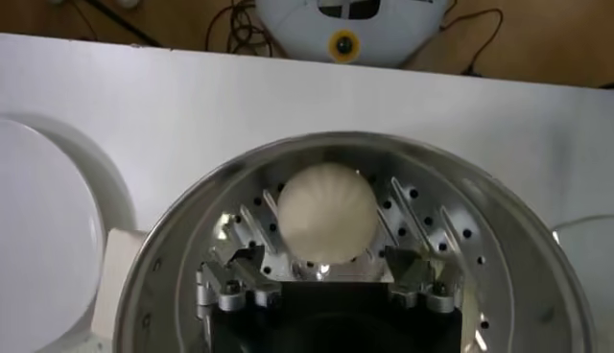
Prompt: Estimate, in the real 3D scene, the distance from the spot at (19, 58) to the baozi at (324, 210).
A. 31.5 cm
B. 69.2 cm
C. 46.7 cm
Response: C.

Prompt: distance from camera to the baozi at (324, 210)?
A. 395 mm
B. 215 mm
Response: B.

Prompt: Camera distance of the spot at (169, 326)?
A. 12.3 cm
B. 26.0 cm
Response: B.

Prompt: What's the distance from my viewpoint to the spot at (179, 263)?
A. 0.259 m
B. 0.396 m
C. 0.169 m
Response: A.

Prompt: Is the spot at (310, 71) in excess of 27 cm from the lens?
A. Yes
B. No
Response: A.

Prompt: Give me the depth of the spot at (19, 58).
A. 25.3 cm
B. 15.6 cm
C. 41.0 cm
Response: C.

